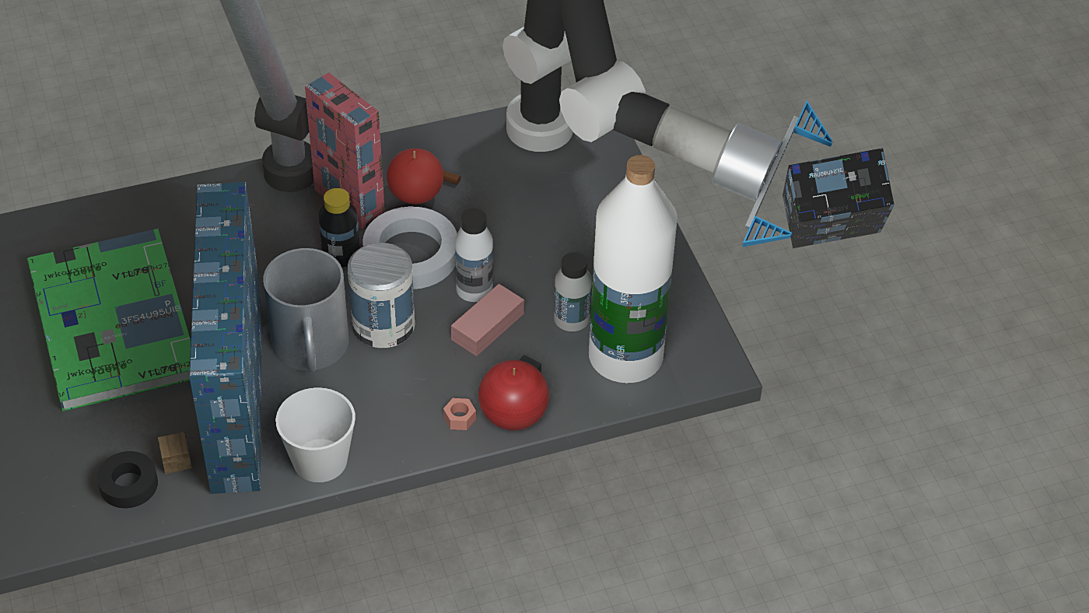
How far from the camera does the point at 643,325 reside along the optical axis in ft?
7.238

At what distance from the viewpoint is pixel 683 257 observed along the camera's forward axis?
241.3cm

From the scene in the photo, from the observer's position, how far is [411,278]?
7.388 ft

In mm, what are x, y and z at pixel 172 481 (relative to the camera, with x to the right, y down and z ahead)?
(-412, 193, 2175)

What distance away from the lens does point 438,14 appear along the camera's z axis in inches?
147.51

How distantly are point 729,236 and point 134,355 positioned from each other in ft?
4.498

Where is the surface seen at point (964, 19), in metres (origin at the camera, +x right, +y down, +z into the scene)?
(0.805, -0.550, 3.767)

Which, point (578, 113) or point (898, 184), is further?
point (898, 184)

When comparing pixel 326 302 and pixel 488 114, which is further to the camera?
pixel 488 114

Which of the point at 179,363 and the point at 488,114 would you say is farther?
the point at 488,114

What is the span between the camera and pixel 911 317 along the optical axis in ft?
10.706

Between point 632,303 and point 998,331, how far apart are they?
4.117 feet

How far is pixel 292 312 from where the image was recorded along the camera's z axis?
7.242 feet

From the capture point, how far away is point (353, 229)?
7.723 feet

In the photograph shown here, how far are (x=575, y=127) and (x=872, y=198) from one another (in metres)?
0.348

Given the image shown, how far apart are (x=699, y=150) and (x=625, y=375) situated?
28.4 cm

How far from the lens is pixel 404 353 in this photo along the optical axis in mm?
2303
